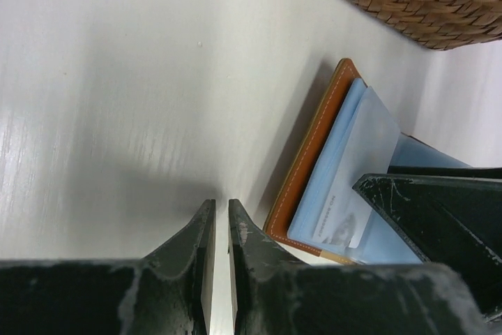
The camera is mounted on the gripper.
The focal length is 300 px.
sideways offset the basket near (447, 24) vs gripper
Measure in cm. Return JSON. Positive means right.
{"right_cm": 13.5}
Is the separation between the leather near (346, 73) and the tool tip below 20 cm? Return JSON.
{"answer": true}
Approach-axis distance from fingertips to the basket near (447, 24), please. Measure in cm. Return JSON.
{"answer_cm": 9.8}
